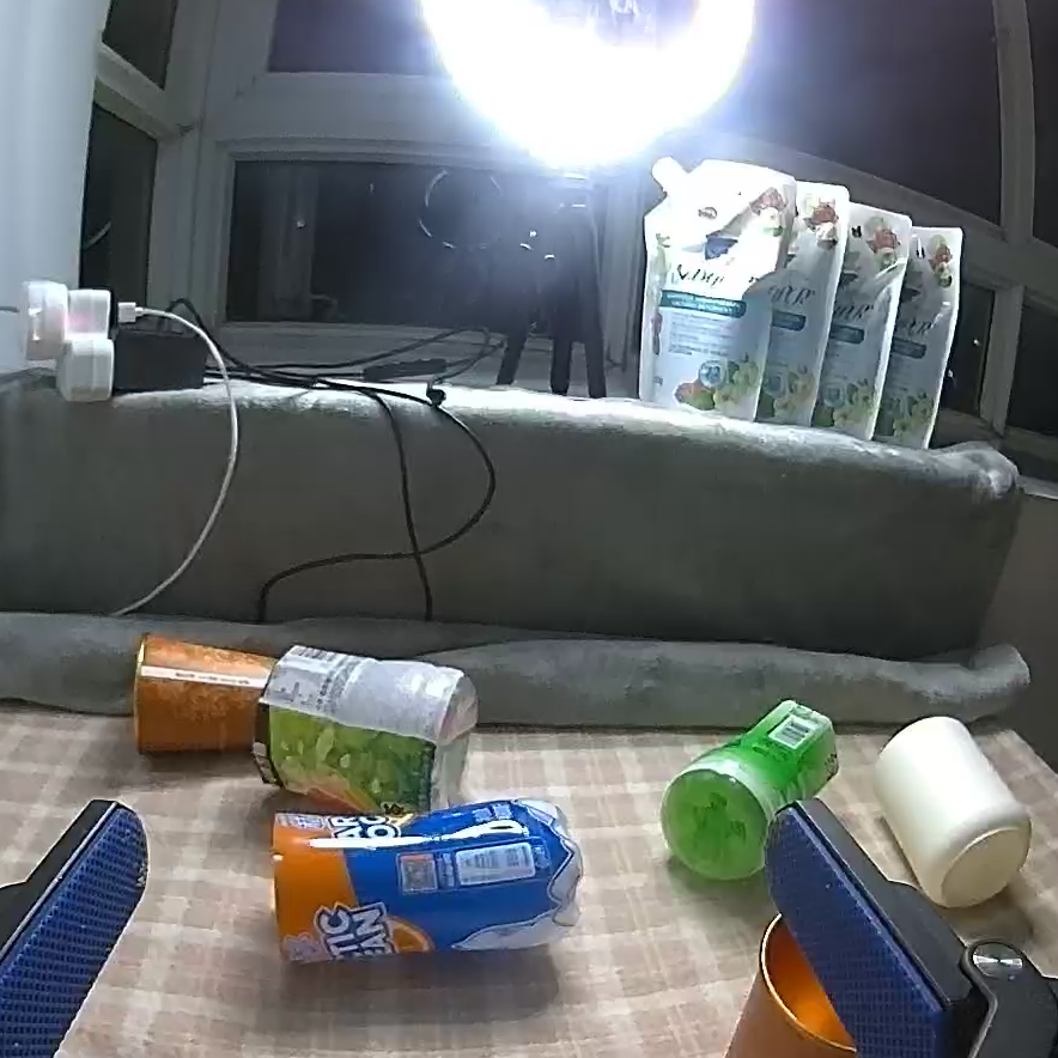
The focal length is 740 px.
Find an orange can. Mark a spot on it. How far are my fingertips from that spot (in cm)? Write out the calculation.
Where the fingertips would meet: at (455, 783), depth ≈ 13.1 cm
Orange can: at (192, 694), depth ≈ 38.2 cm
Forward = object depth − fingertip depth = 38.2 − 13.1 = 25.1 cm
Right of the fingertips ≈ -14.5 cm
Down from the fingertips ≈ 2.2 cm
Total distance = √(forward² + right² + down²) = √(25.1² + (-14.5)² + 2.2²) = 29.1 cm
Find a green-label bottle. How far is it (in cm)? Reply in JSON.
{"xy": [365, 730], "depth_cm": 34.2}
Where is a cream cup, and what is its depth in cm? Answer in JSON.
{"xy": [952, 814], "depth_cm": 30.5}
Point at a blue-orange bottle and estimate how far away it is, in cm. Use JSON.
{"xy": [425, 880], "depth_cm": 26.9}
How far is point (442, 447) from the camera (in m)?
0.451
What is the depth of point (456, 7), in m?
0.420
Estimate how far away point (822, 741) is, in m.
0.379
